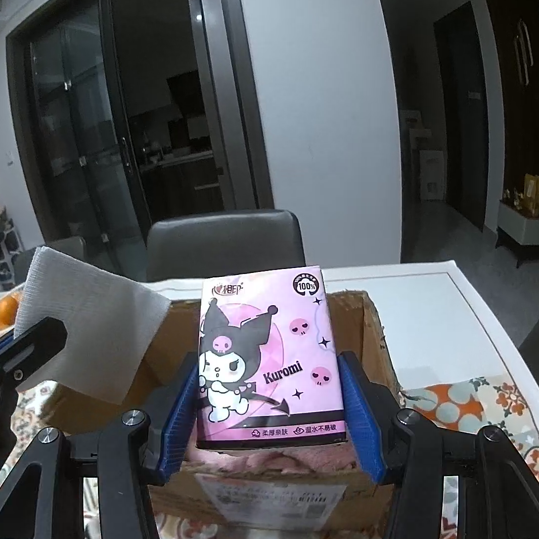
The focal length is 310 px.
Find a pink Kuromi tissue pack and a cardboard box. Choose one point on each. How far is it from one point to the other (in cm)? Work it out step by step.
Pink Kuromi tissue pack: at (268, 371), depth ≈ 10.6 cm
Cardboard box: at (268, 500), depth ≈ 13.5 cm
Gap across the image ≈ 8.9 cm
Depth gap = 13.5 - 10.6 = 2.9 cm
Straight-line distance = √(gap across the image² + depth gap²) = √(8.9² + 2.9²) = 9.4 cm
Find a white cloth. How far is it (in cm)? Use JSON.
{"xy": [112, 317], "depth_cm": 14.4}
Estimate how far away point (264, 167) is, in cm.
129.7
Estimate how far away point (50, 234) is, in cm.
167.3
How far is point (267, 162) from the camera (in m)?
1.281
